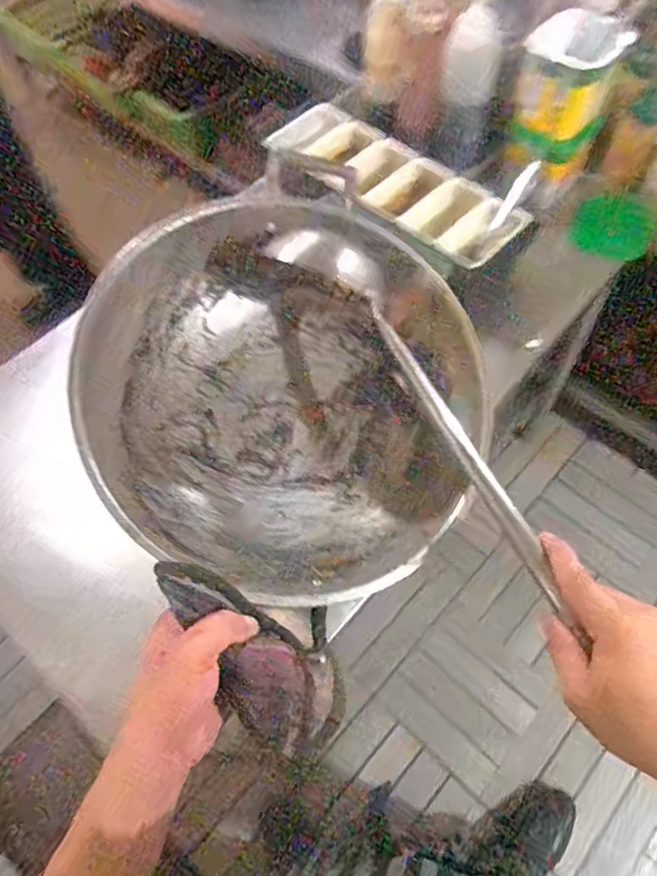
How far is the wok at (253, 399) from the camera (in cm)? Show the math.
Opposite edges: (66, 399), (487, 399)
Real size ≈ 38.7 cm
Size in the image = 487 - 66 = 421 px
Focal length ≈ 580 px
Depth = focal length × real size / size in the image = 580 × 38.7 / 421 = 53.3 cm
